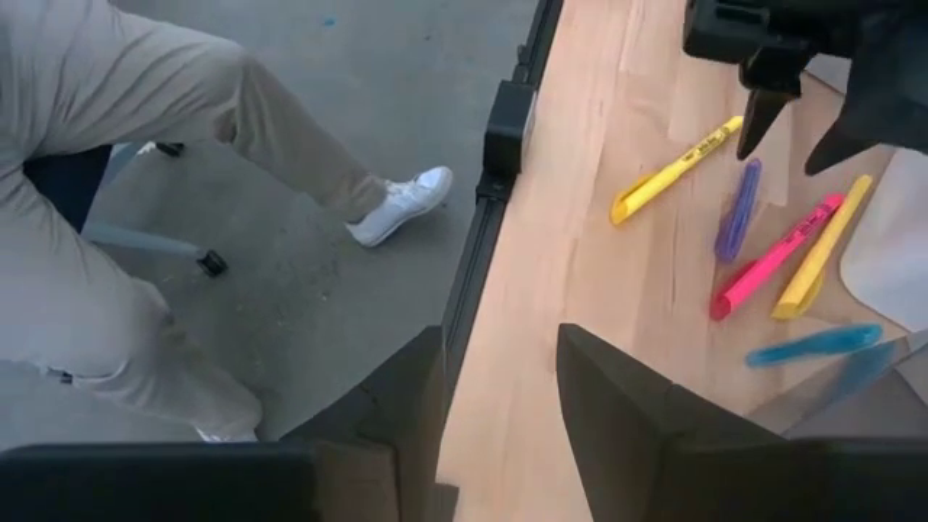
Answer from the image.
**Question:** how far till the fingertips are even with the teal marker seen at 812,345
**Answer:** 16.8 centimetres

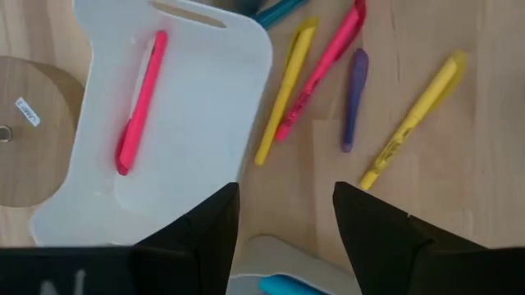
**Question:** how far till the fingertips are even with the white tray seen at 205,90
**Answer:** 15.6 centimetres

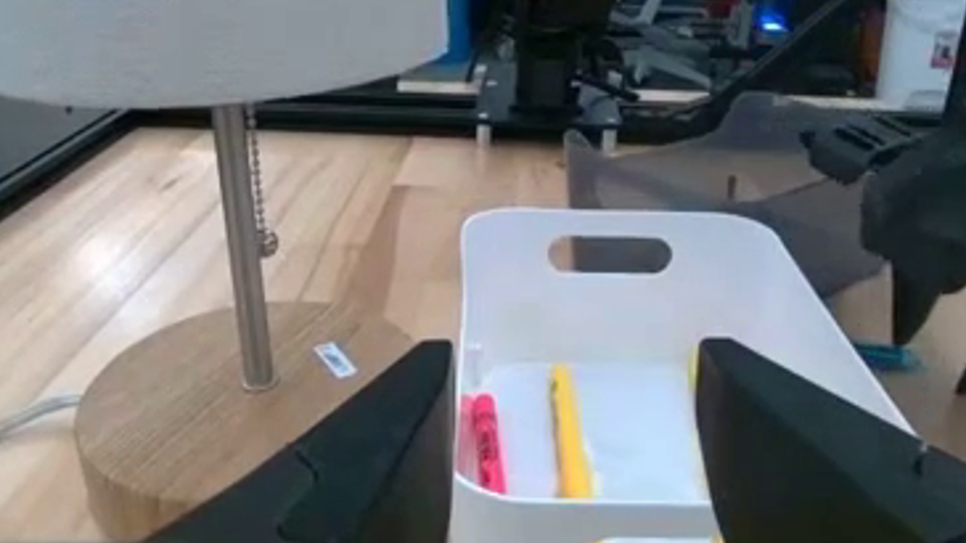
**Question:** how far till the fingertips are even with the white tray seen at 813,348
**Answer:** 19.4 centimetres

